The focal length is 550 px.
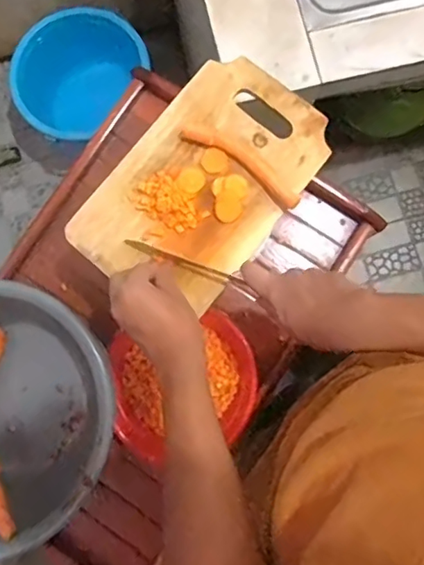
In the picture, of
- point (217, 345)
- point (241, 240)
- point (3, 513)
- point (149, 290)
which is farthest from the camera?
point (217, 345)

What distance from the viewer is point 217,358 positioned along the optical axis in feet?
2.564

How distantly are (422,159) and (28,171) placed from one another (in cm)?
103.9

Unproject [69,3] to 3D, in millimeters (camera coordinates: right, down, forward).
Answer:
(-336, -658, 1187)

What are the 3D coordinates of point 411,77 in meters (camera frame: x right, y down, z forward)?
(0.294, -0.306, 0.777)

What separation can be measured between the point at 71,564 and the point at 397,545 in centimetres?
58.0

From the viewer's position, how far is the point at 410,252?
1437 mm

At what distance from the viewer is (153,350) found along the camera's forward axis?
1.690 feet

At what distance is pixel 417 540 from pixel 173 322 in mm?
270

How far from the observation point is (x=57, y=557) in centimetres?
76.7

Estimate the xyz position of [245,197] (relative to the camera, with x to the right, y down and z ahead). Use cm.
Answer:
(3.7, -9.8, 60.7)

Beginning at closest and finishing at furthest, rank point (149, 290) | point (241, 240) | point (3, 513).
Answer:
point (149, 290) → point (241, 240) → point (3, 513)

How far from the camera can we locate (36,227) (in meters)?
0.819

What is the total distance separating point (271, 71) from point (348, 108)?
66.4 cm

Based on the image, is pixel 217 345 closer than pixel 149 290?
No

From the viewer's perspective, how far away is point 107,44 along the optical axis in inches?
44.87

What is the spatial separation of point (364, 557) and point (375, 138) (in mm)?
1230

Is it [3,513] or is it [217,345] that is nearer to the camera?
[3,513]

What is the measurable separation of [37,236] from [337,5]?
0.568 m

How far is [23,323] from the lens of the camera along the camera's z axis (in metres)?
0.799

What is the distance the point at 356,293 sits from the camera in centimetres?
49.0

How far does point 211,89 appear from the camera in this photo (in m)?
0.616
